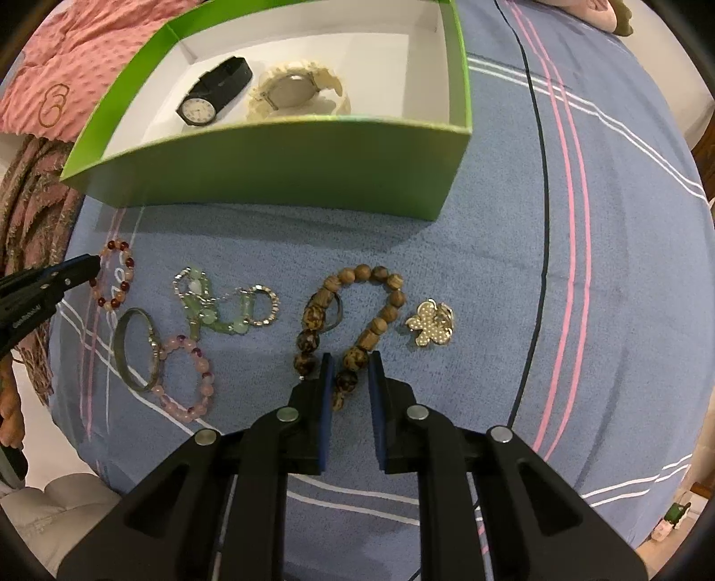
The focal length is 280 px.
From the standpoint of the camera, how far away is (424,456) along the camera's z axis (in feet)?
0.205

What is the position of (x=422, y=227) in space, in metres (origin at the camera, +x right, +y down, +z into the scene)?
(0.037, -0.034, 0.139)

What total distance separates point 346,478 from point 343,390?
55mm

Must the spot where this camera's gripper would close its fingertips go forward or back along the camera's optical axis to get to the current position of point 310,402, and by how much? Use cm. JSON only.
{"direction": "back", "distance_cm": 4.3}

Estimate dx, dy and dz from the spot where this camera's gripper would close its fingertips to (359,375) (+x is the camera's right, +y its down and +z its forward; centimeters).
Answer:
(0.2, 0.5, 0.4)

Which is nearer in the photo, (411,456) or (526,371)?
(411,456)

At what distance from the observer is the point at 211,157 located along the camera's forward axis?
10.0 cm

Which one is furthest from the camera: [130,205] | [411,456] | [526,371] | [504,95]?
[130,205]

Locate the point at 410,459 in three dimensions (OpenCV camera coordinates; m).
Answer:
(0.016, 0.046, 0.065)

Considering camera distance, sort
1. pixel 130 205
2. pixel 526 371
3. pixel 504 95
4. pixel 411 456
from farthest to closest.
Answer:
1. pixel 130 205
2. pixel 504 95
3. pixel 526 371
4. pixel 411 456

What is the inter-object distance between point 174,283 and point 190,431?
10.0cm

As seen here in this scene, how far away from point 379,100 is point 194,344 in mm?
198

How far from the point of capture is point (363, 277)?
137mm

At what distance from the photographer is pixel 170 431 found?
0.472ft

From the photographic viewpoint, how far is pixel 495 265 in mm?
132

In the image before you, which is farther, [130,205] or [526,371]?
[130,205]

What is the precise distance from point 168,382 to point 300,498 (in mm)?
113

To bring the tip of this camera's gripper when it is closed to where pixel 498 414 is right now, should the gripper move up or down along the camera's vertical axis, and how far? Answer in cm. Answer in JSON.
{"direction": "down", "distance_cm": 2.9}

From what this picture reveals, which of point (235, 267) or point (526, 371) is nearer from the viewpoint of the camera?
point (526, 371)

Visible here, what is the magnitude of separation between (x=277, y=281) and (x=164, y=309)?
89mm

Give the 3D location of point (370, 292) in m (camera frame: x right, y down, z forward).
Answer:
(0.009, 0.000, 0.139)

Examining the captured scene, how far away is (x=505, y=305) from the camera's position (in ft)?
0.422

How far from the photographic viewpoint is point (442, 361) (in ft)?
0.425

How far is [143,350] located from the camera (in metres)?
0.155

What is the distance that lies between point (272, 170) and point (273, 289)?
0.064 m

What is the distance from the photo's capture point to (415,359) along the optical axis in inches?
5.18

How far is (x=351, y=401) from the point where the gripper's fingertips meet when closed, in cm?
2.0
